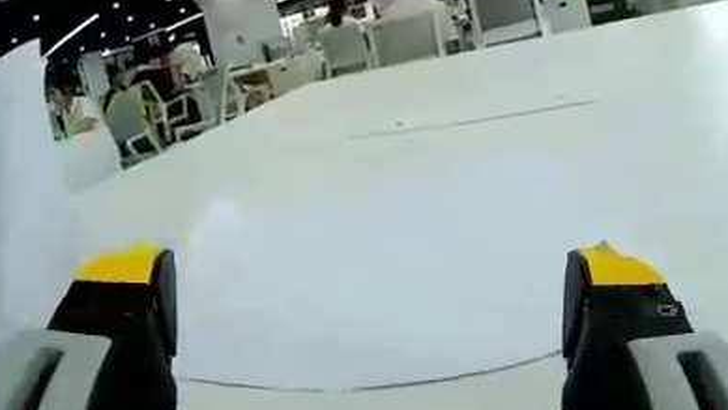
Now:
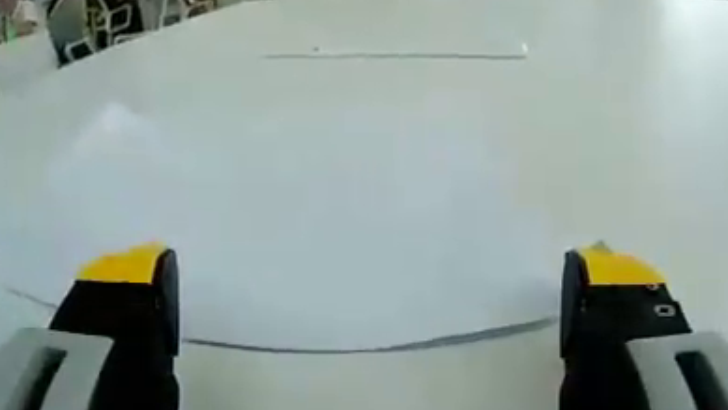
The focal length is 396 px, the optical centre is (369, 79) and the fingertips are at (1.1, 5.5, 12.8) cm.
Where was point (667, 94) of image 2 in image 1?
[717, 107]
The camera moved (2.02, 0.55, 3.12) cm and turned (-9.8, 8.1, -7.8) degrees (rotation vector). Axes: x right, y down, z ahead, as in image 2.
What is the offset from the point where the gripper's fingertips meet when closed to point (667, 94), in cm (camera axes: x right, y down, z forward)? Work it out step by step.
Same point in image 1: (717, 107)
Lens distortion: too large to triangulate
Estimated depth ~ 25.2 cm
Right of the camera ~ 24.0 cm
Down from the camera ~ 1.2 cm
From the fingertips = (right, down, depth) - fingertips = (24.0, 1.2, 25.2) - (1.1, 5.5, 12.8) = (22.9, -4.3, 12.4) cm
Between the fingers? no
